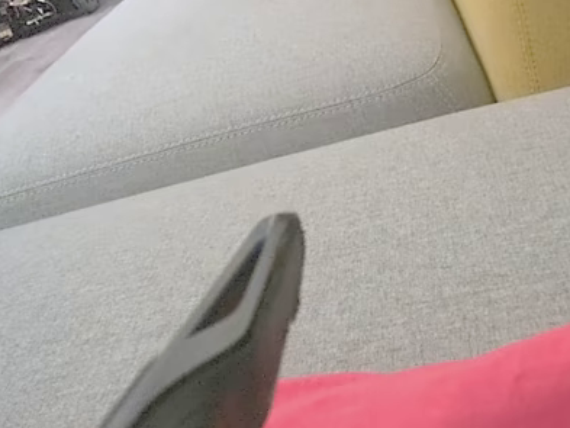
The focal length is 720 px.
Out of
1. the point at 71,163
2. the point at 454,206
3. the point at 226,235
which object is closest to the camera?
the point at 454,206

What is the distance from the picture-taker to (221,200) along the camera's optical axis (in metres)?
0.437

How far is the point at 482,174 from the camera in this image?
349mm

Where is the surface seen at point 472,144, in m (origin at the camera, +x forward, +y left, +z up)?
(0.387, -0.103, 0.039)

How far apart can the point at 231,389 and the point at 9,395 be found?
27.3 cm

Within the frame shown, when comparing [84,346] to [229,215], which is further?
[229,215]

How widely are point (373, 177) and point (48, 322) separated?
173 mm

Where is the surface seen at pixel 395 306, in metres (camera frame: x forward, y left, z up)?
(0.284, -0.044, -0.037)

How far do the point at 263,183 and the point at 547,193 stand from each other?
0.604 ft

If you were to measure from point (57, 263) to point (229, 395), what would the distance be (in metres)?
0.367

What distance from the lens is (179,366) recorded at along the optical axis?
0.283ft

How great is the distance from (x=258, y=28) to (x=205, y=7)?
0.534 feet

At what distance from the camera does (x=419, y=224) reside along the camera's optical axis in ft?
1.077

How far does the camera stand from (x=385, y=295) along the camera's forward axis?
0.959 feet

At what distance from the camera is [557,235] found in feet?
0.933

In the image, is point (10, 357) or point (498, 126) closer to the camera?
point (10, 357)

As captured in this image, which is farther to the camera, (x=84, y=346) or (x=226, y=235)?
(x=226, y=235)

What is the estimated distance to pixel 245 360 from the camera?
87 mm

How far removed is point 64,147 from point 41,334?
0.385 metres

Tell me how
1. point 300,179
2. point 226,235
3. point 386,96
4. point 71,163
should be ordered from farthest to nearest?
1. point 71,163
2. point 386,96
3. point 300,179
4. point 226,235

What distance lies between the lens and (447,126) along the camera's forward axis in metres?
0.433

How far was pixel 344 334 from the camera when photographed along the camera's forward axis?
281 millimetres

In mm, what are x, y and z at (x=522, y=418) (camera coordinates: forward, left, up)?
(185, -63, -55)
